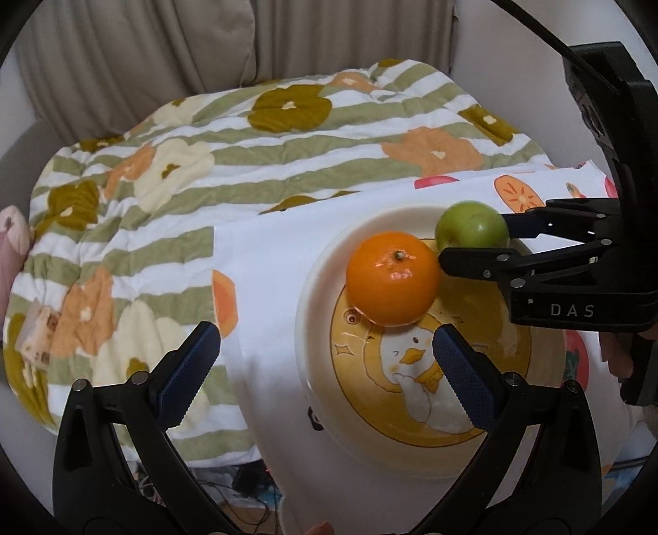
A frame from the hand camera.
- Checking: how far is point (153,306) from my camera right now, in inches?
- Around 15.2in
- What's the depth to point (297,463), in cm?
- Around 11.5cm
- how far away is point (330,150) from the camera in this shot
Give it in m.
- Around 0.589m
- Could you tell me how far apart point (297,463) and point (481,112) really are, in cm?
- Around 105.3cm
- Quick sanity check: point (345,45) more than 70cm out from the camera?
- Yes
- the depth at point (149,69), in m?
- Around 0.639m
